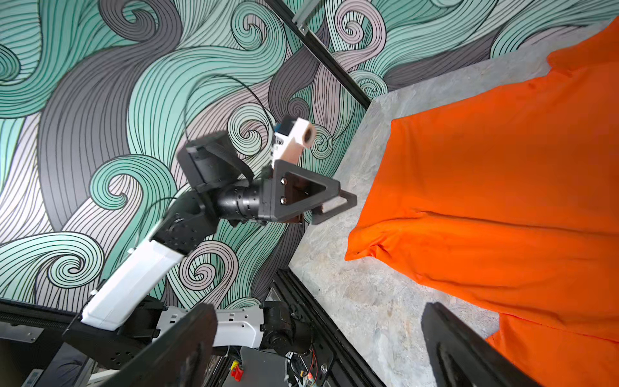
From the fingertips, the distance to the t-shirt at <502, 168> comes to 44 cm.
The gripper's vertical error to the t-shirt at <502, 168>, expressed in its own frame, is 5 cm down.
